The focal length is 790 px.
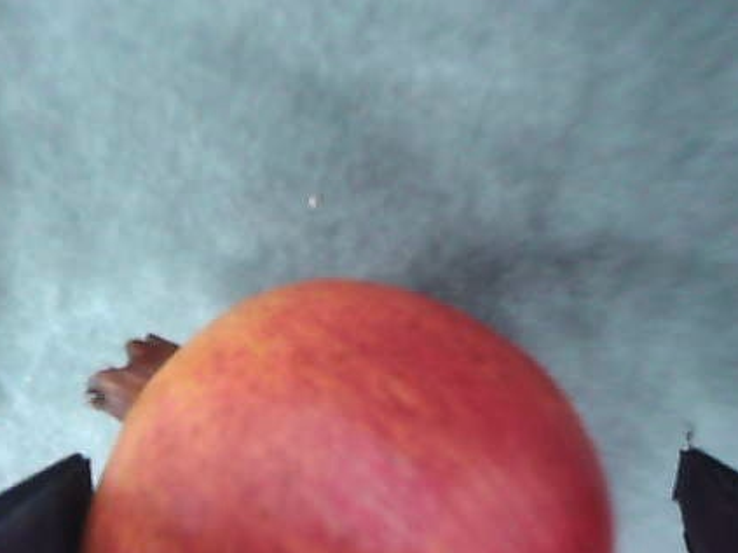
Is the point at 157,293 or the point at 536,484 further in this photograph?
the point at 157,293

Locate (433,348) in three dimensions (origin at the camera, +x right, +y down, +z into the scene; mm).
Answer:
(9, 10, 107)

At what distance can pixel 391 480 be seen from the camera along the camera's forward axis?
0.304 ft

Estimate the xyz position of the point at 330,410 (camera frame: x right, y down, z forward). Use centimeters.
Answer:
(-0.5, 1.7, 9.8)

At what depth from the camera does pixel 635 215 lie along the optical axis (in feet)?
0.450

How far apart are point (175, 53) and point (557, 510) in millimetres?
109

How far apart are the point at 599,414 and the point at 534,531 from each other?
0.188 feet

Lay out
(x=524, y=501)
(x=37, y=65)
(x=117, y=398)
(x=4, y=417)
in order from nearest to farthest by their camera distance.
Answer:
(x=524, y=501) < (x=117, y=398) < (x=37, y=65) < (x=4, y=417)

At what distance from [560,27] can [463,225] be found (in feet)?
0.125

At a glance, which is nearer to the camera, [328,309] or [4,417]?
[328,309]

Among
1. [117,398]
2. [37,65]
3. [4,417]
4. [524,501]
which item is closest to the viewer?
[524,501]

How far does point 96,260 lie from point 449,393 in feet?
0.322

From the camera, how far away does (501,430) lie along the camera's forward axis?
0.101 m

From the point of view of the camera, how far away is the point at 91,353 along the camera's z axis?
176mm

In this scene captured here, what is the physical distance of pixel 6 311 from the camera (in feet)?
0.587

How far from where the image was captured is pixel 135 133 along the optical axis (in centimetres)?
16.0

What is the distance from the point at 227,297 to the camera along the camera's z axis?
0.536 feet

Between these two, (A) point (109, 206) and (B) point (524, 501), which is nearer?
(B) point (524, 501)

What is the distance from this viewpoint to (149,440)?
0.104m

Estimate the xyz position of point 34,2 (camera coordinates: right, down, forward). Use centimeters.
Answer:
(-6.6, -5.4, 15.9)

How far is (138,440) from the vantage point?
0.346ft

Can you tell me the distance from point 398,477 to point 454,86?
76 mm
